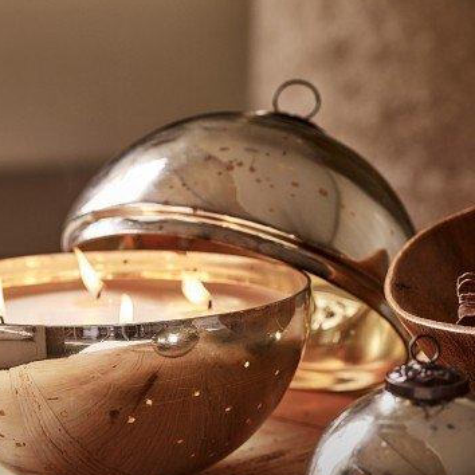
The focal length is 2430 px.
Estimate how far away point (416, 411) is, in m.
1.063
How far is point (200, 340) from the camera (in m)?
1.195
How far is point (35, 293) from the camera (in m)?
1.346
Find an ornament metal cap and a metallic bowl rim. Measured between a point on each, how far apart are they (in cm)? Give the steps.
Ornament metal cap: at (426, 377), depth ≈ 106.9 cm
Metallic bowl rim: at (81, 330), depth ≈ 118.1 cm
Gap in the image plane ≈ 15.7 cm
Depth gap = 118.1 - 106.9 = 11.2 cm
Total distance = √(gap in the image plane² + depth gap²) = √(15.7² + 11.2²) = 19.3 cm
